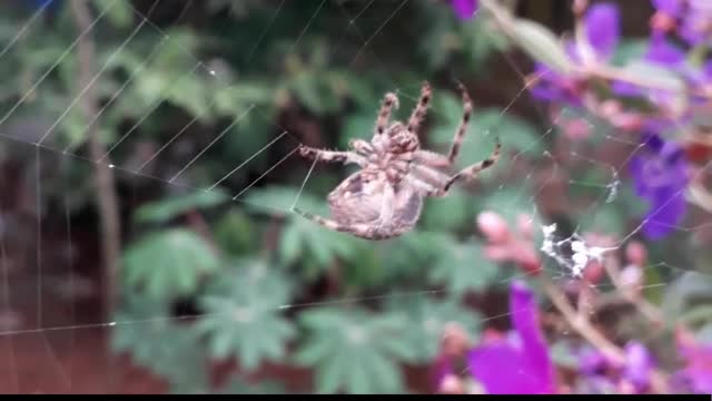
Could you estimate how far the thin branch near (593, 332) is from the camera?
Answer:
roughly 36.9cm
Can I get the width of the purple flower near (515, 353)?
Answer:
roughly 2.5cm
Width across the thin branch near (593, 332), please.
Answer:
roughly 0.3cm
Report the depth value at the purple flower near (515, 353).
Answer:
roughly 33.9cm
